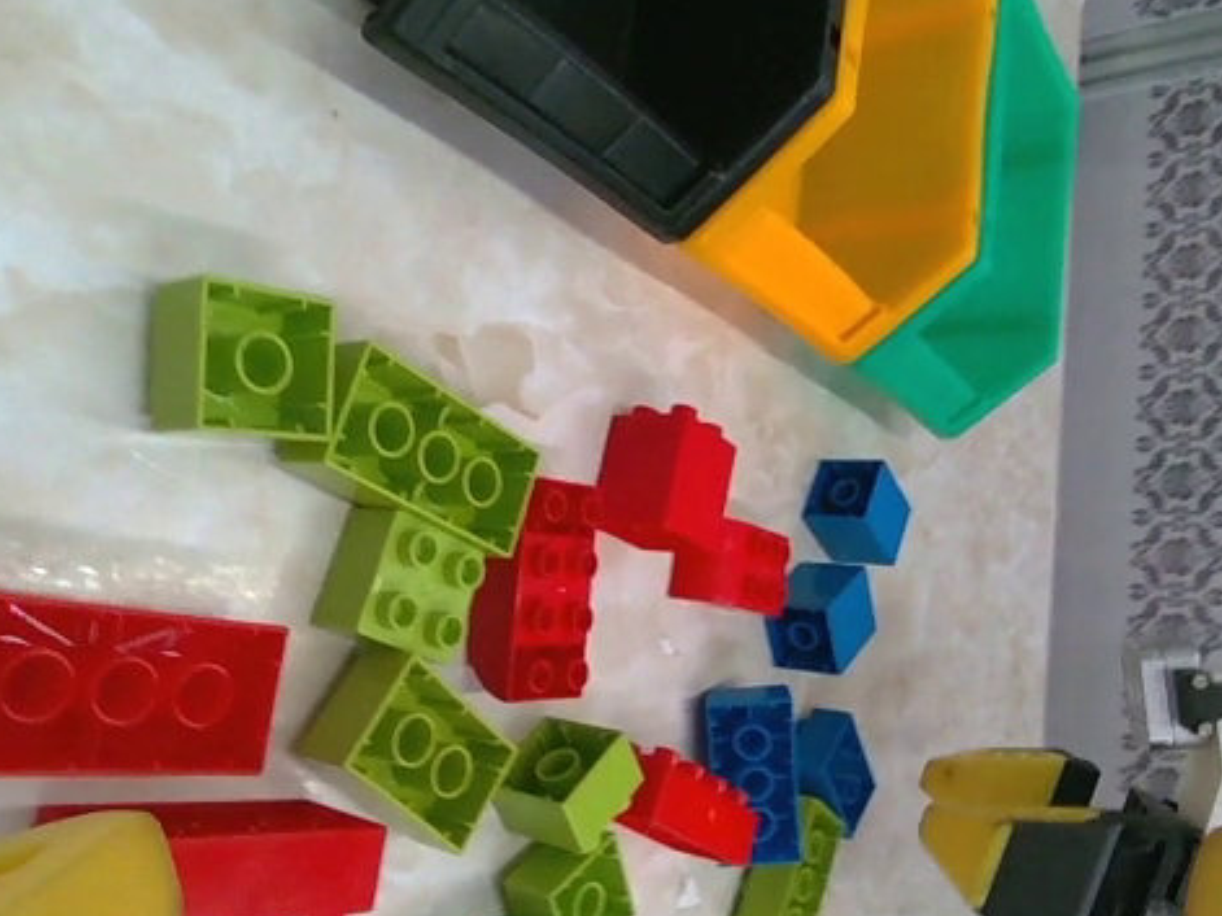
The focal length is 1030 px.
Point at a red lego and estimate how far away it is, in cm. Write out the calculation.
Pixel: (47, 686)
Endpoints: (76, 775), (97, 605)
Apparent span = sqrt((97 - 76)^2 + (775 - 605)^2) = 171 px
Actual span ≈ 3.2 cm
Depth = focal length * actual span / apparent span = 1030 * 3.2 / 171 = 19.3 cm
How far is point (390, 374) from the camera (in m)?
0.25
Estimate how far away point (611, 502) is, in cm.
33.4
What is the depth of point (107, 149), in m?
0.21
